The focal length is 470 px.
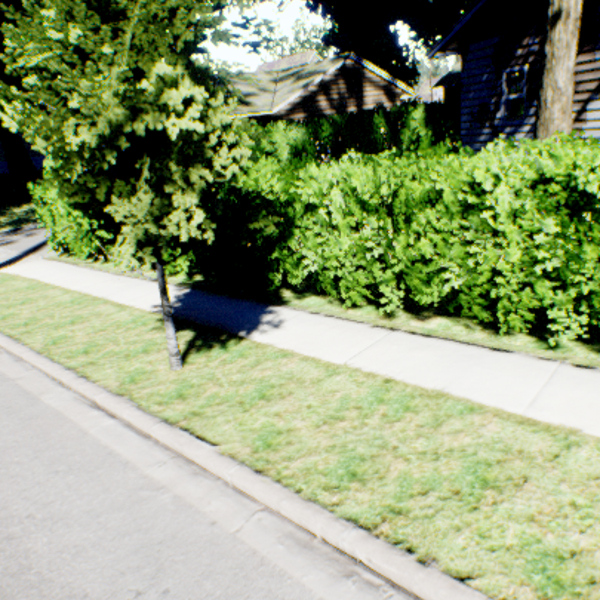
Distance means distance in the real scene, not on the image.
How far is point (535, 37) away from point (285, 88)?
14264 millimetres

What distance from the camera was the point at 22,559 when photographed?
3.81 metres

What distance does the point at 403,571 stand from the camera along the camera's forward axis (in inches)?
114

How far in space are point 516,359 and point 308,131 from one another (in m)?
16.1

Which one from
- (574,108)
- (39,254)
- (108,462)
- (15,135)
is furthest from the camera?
(15,135)

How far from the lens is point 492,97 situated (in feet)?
52.2

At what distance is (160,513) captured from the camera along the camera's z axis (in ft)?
13.2

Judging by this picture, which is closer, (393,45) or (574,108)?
(574,108)

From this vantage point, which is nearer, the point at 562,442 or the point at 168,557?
the point at 168,557

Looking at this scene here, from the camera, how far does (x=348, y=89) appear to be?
1075 inches

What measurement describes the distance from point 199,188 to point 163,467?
8.80ft

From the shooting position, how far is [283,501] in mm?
3725

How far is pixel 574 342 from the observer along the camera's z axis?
218 inches

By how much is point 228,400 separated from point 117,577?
2.24 metres

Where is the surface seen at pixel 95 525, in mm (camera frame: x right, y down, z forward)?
(-1737, 1948, 4034)

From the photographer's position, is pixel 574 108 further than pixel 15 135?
No

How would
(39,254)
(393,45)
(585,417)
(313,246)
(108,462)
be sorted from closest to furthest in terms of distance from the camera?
(585,417)
(108,462)
(313,246)
(39,254)
(393,45)

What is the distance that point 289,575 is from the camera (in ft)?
10.4

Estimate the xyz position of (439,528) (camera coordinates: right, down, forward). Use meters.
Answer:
(1.00, 1.65, 3.18)

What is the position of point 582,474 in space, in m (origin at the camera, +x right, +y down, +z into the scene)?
(2.21, 1.37, 3.39)

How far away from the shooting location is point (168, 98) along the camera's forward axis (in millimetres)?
4113

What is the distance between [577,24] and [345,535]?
34.3 ft

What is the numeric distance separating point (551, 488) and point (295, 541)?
1998 mm
